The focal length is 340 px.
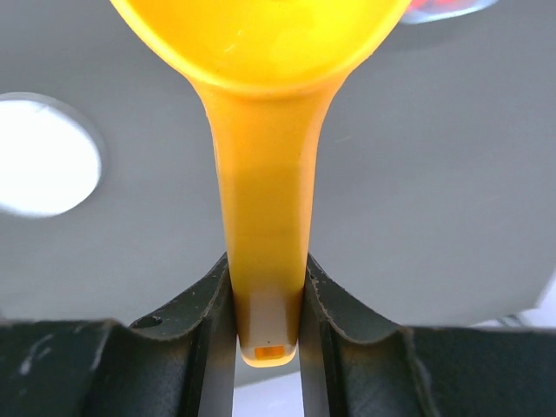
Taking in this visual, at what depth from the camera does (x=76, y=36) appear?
209 millimetres

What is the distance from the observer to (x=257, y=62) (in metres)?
0.07

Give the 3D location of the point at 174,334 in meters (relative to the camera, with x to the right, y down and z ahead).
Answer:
(-0.020, 0.023, 0.064)

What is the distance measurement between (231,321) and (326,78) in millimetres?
78

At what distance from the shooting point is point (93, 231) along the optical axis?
0.935ft

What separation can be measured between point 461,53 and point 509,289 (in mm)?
390

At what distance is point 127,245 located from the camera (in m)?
0.30

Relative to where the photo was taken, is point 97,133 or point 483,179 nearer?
point 97,133

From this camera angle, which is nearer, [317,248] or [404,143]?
[404,143]

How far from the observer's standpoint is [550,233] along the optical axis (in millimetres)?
453

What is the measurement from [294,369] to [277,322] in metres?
0.41

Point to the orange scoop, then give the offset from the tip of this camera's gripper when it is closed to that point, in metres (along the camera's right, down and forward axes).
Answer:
(260,173), offset (-0.001, -0.029, -0.067)

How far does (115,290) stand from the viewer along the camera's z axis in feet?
1.06

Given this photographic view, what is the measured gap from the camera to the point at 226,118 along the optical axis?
0.244ft

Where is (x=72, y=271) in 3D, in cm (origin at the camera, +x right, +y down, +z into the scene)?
(-18.3, 5.4, 30.1)

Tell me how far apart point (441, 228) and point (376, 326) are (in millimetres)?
361

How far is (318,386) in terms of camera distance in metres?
0.08

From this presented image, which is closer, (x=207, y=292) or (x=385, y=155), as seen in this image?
(x=207, y=292)
